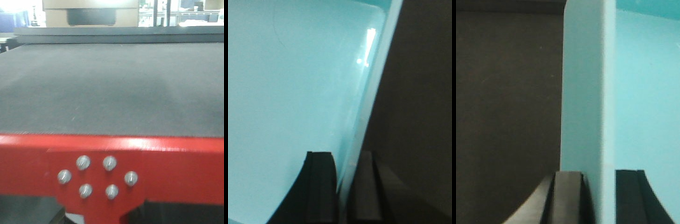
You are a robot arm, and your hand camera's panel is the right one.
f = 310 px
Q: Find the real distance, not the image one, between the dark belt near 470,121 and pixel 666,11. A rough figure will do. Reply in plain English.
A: I'd say 496 millimeters.
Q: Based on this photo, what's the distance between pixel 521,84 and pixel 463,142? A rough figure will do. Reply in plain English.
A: Just about 199 millimeters.
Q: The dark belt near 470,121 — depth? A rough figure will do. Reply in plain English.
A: Approximately 638 millimeters.
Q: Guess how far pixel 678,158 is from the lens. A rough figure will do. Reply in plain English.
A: Roughly 214 millimeters from the viewpoint.
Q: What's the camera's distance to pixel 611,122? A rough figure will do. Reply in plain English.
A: About 101 millimeters.
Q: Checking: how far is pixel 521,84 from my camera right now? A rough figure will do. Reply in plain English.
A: It's roughly 734 millimeters from the lens.
